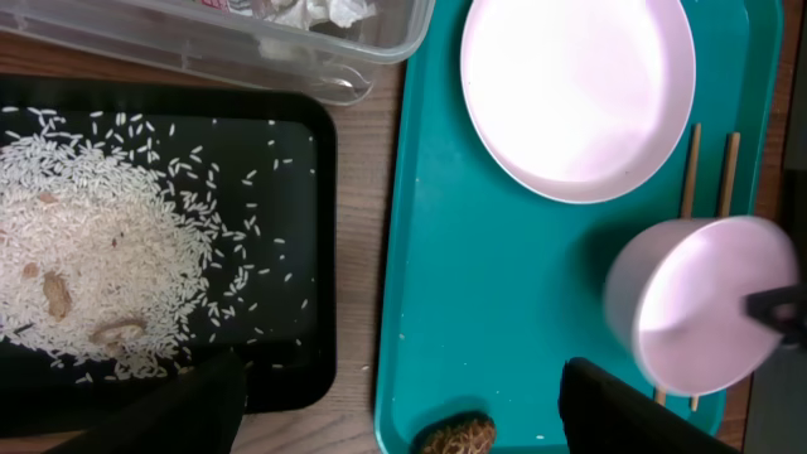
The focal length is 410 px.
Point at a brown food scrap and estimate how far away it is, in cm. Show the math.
Position in the image: (54, 288)
Opposite edges: (50, 271), (63, 318)
Apparent size = sqrt((63 - 50)^2 + (318 - 271)^2) = 49 px
Real size ≈ 2.9 cm
Distance from the camera = focal length * real size / apparent size = 410 * 2.9 / 49 = 24.3 cm
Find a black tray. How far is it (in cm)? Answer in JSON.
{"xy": [48, 404], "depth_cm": 24.2}
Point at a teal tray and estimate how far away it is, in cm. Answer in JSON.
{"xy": [502, 254], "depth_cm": 30.6}
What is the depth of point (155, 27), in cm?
23.7
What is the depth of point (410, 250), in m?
0.290
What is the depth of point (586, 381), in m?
0.083
